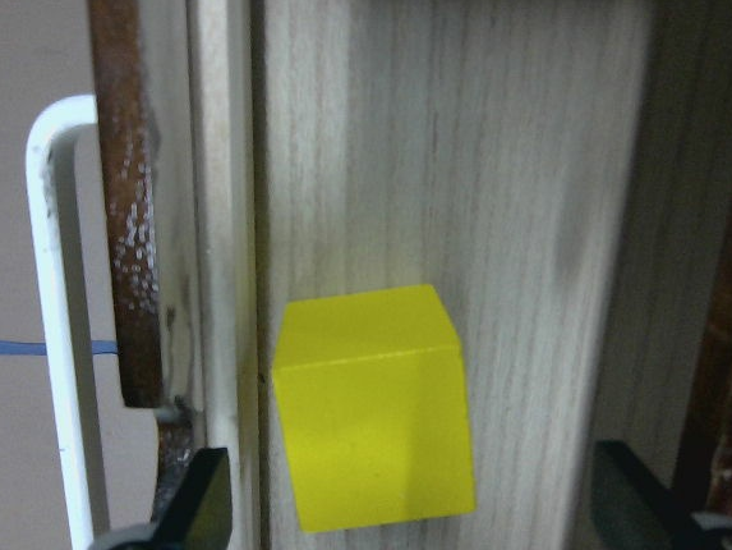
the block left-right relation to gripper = left
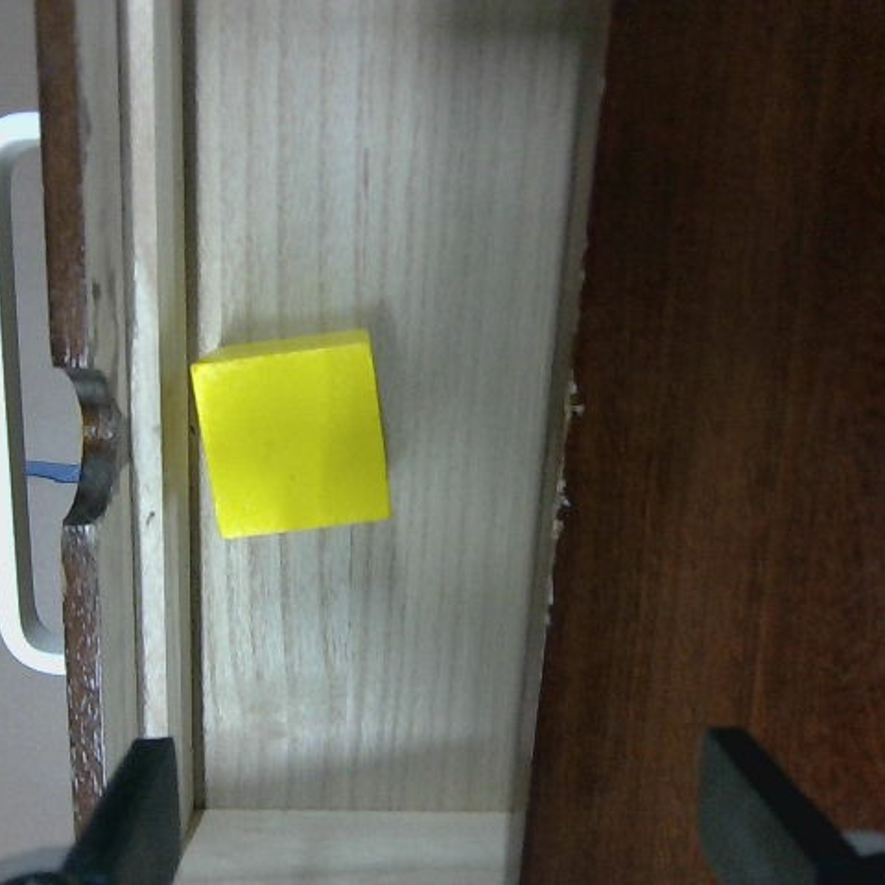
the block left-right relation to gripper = left
